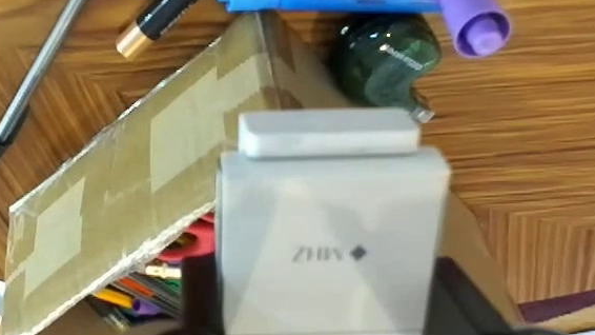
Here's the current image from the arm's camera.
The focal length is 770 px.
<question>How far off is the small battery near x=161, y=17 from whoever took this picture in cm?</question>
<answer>approx. 34.9 centimeters</answer>
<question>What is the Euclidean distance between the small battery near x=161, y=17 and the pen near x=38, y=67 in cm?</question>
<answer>approx. 6.7 centimeters</answer>
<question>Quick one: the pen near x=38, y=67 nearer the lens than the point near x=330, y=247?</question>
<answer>no</answer>
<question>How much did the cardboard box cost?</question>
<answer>Can't tell from the photo.</answer>
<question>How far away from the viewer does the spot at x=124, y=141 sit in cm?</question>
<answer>approx. 37.9 centimeters</answer>
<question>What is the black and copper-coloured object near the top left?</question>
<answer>It looks like a battery.</answer>
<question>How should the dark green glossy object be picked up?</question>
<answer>Grip it gently but firmly around its sides, since its smooth surface may be slippery.</answer>
